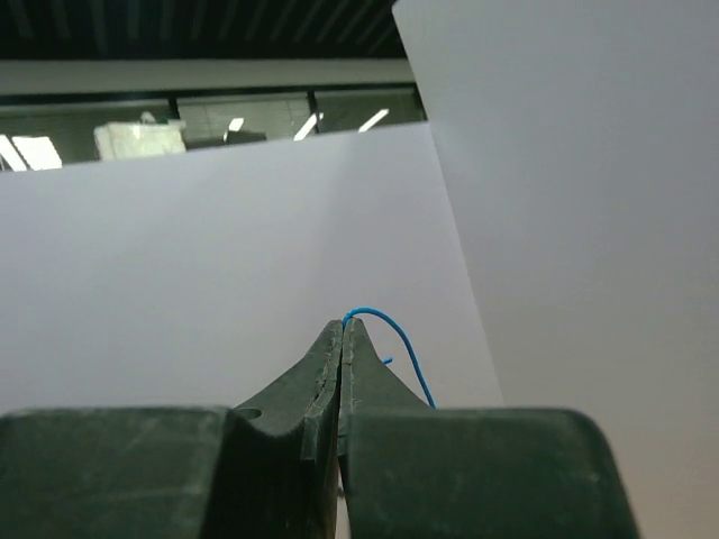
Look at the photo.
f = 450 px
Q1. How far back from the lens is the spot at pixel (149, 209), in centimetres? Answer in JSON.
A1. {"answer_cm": 73.7}

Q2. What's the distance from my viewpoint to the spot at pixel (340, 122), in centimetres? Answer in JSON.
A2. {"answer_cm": 269.7}

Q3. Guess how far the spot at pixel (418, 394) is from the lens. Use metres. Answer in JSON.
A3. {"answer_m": 0.927}

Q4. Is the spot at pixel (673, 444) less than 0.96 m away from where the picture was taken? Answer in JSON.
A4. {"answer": true}

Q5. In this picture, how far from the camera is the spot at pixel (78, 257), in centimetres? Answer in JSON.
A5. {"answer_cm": 69.1}

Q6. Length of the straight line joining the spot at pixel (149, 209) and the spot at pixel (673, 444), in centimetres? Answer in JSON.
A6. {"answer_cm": 92.5}

